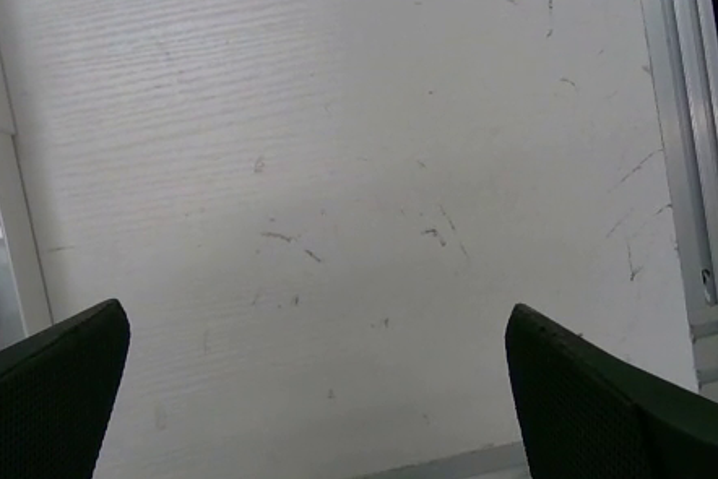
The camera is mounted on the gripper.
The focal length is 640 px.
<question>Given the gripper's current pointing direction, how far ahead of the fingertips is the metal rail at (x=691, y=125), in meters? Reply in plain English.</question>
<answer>Projected onto the approach axis, the distance from the fingertips to the metal rail at (x=691, y=125) comes to 0.232m.</answer>
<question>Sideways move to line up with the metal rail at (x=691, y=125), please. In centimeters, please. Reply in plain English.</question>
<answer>Measured left/right from the fingertips, the metal rail at (x=691, y=125) sits 22.6cm right.</answer>
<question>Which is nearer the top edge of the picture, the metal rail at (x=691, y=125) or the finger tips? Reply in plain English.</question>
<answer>The metal rail at (x=691, y=125) is nearer the top of the picture than the finger tips.</answer>
